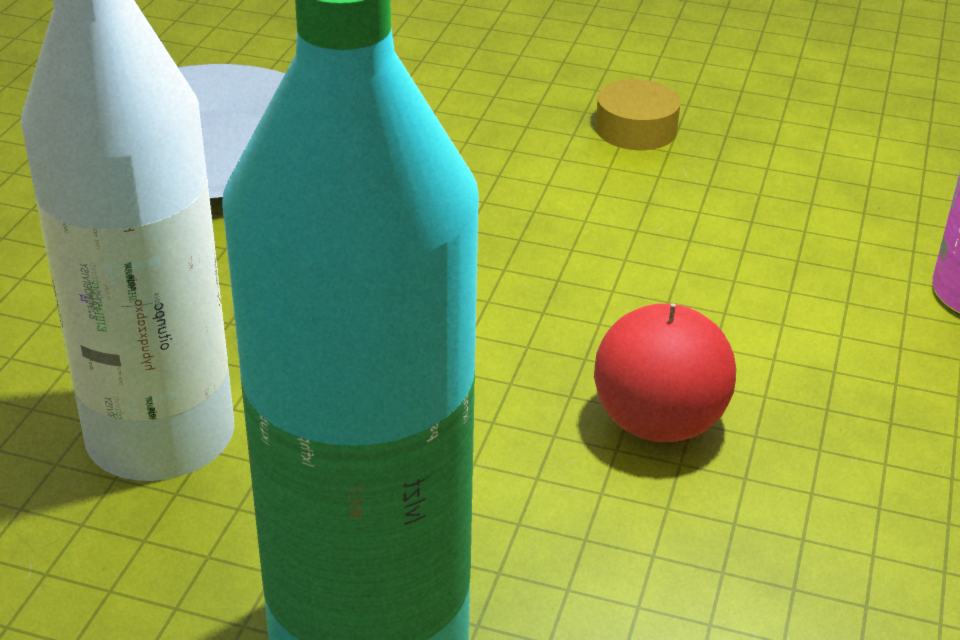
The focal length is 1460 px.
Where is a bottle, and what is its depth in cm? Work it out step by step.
Location: (356, 340)
Endpoints: (235, 320), (475, 320)
Apparent span = 475 - 235 = 240 px
Actual span: about 8.5 cm
Distance = focal length * actual span / apparent span = 1460 * 8.5 / 240 = 51.7 cm
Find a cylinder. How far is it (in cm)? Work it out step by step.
Location: (637, 114)
Endpoints: (597, 111), (678, 117)
Apparent span = sqrt((678 - 597)^2 + (117 - 111)^2) = 81 px
Actual span: about 5.4 cm
Distance = focal length * actual span / apparent span = 1460 * 5.4 / 81 = 97.3 cm
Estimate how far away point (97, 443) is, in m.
0.718
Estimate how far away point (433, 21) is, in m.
1.124
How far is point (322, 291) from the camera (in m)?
0.477
